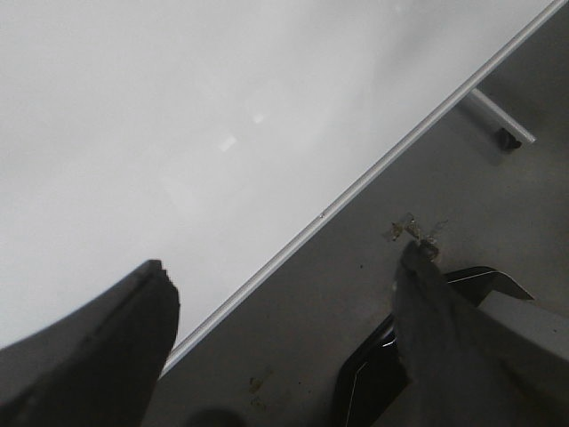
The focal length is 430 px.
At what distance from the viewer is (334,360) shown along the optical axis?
1.100 m

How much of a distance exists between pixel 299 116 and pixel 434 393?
31.9 cm

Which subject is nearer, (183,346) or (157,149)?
(157,149)

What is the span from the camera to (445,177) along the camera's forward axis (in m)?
1.222

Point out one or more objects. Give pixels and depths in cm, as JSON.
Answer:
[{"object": "whiteboard", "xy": [177, 106], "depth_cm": 32.1}]

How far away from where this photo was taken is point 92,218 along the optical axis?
0.322 m

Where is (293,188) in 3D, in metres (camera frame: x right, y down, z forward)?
(0.009, -0.005, 0.431)

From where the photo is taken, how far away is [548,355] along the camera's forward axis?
7.3 centimetres

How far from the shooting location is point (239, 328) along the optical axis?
113.4 centimetres

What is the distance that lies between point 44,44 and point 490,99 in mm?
1236

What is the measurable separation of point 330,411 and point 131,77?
1.002 meters

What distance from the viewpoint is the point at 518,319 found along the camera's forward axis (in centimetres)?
78.9

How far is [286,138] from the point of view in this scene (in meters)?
0.395

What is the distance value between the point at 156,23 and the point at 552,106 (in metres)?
1.306

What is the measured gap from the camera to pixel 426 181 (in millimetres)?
1221

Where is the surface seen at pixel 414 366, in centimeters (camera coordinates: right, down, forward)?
(3.1, 4.1, 10.4)

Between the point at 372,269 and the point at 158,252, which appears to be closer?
the point at 158,252

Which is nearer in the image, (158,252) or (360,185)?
(158,252)
